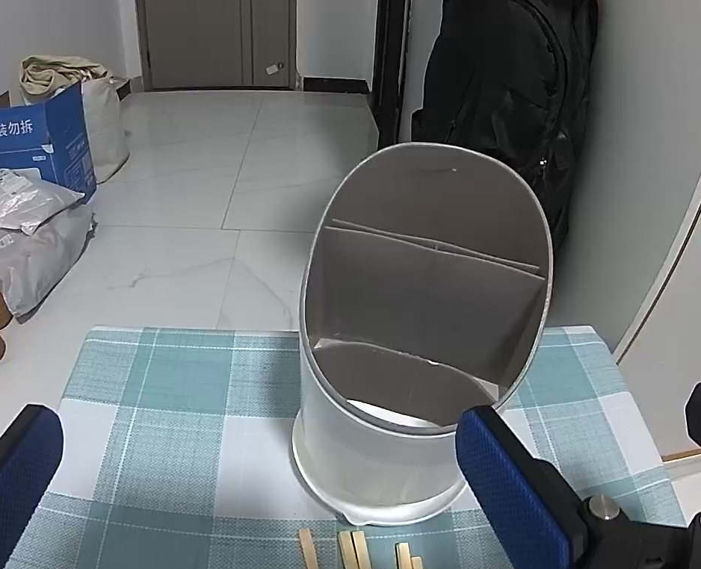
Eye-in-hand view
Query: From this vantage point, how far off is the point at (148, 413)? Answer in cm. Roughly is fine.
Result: Approx. 28 cm
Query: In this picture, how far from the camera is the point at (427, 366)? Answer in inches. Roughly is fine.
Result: Approx. 8 in
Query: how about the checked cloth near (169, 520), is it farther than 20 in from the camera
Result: Nope
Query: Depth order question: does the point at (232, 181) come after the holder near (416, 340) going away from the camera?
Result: Yep
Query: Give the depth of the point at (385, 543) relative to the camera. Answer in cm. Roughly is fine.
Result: Approx. 23 cm
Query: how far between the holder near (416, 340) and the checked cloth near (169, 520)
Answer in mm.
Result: Approx. 170 mm
